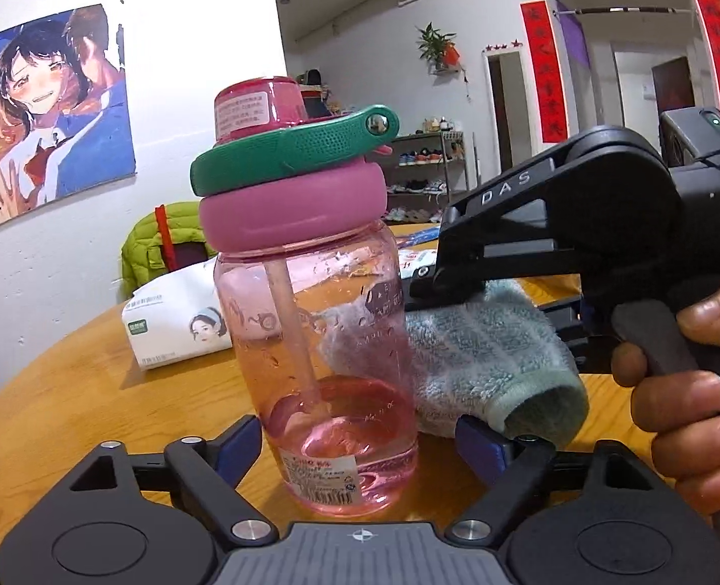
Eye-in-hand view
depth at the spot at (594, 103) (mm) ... 2588
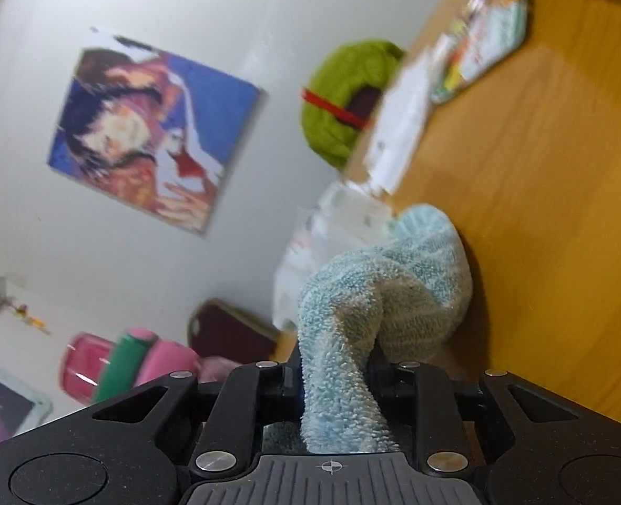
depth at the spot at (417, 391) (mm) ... 82
